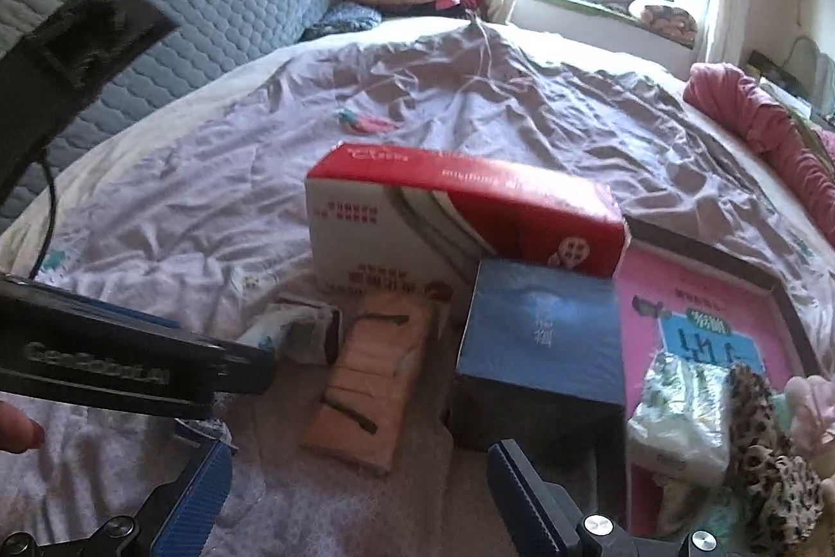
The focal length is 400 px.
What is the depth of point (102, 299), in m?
0.25
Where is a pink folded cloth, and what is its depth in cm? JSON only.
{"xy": [364, 387], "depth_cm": 19.4}
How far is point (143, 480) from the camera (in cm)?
16.6
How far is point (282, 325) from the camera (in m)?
0.19
